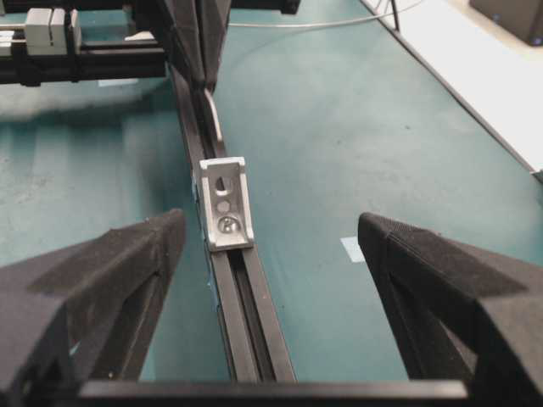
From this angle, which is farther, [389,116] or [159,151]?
[389,116]

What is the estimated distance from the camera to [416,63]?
1.467 feet

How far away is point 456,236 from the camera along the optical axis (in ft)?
0.943

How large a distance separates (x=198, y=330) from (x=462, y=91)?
29.3 cm

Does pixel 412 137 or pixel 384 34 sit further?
pixel 384 34

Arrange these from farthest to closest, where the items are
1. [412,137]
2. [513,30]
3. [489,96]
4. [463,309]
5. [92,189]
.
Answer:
[513,30] → [489,96] → [412,137] → [92,189] → [463,309]

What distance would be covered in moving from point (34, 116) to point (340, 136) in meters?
0.205

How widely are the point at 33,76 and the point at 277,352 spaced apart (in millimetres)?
266

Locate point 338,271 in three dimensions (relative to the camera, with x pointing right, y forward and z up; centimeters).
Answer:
(3.7, 26.5, -3.5)

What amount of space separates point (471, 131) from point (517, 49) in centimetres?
196.9

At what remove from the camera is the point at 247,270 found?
0.706ft

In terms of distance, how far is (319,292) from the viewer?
0.835ft

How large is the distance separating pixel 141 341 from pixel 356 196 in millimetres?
201

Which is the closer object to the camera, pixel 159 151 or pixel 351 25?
pixel 159 151

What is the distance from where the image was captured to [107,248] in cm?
11.9

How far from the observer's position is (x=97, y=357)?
0.410ft

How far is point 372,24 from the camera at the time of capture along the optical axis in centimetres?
50.9

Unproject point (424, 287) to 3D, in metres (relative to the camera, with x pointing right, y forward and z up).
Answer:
(0.036, 0.121, -0.020)

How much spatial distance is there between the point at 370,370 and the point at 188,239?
0.111 m

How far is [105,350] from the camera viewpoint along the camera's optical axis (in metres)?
0.126

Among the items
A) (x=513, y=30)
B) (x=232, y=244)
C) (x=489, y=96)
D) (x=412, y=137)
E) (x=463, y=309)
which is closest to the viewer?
(x=463, y=309)

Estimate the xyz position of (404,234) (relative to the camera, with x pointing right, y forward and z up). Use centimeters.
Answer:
(3.6, 13.7, -0.9)

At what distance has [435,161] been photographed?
340 mm
